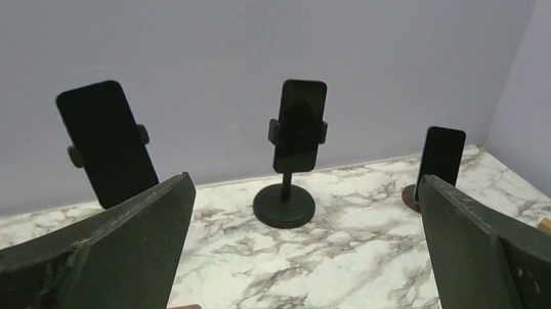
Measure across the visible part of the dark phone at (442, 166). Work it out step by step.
True size ≈ 6.9 cm
Edge pixels: (421, 161), (458, 170)
Apparent size = √((458 - 421)² + (170 - 161)²) = 38 px
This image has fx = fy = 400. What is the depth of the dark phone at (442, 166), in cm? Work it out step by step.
Distance from the camera = focal length × true size / apparent size = 400 × 6.9 / 38 = 72.6 cm
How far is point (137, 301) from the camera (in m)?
0.105
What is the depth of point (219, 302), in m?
0.546
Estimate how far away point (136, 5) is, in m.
0.578
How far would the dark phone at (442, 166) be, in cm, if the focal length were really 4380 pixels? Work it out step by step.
Distance from the camera = focal length × true size / apparent size = 4380 × 6.9 / 38 = 795.3 cm
